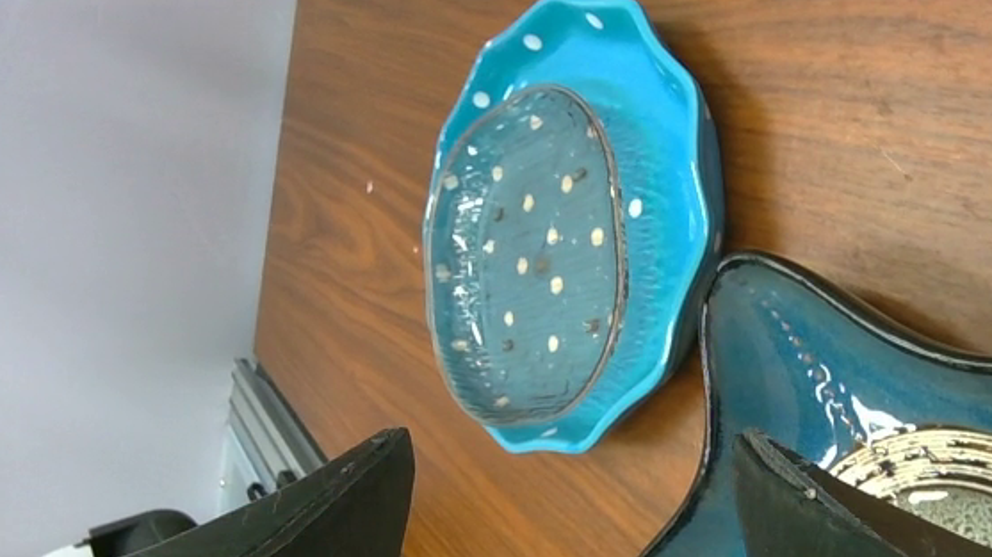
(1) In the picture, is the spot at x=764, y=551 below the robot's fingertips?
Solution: Yes.
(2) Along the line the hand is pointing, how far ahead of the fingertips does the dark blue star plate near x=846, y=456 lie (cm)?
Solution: 3.0 cm ahead.
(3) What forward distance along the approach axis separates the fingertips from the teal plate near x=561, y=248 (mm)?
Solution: Approx. 156 mm.
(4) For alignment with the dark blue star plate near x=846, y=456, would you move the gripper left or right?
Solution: Pretty sure it's right.
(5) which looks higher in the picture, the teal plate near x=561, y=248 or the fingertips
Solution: In the picture, the teal plate near x=561, y=248 appears higher than the fingertips.
